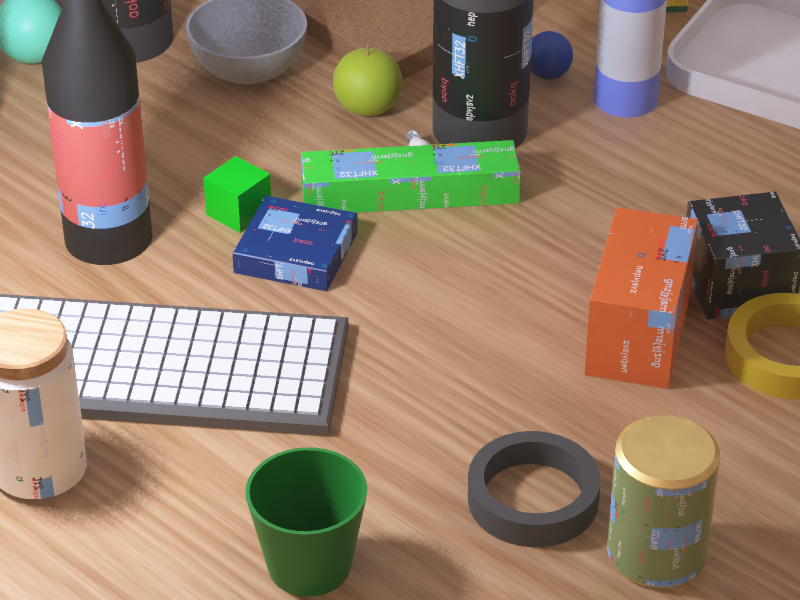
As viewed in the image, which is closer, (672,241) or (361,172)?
(672,241)

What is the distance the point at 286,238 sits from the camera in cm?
190.3

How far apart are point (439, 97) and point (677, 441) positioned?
0.535 meters

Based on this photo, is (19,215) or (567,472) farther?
(19,215)

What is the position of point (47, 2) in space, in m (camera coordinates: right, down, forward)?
(-0.333, -0.281, 2.110)

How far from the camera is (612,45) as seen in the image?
2030 millimetres

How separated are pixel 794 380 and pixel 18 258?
665 mm

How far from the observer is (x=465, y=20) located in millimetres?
1937

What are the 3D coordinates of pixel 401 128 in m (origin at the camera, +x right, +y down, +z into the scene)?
(0.001, -0.158, 2.062)

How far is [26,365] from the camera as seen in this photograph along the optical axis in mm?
1610

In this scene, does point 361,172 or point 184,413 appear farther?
point 361,172

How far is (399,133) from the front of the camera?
205.6 cm

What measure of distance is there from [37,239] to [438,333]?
1.207 ft

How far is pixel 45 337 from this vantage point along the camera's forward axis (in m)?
1.632

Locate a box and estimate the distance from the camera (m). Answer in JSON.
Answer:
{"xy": [640, 297], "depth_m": 1.754}

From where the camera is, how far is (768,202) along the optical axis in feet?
6.134

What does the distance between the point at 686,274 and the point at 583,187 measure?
0.227 meters

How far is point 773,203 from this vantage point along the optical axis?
6.131 ft
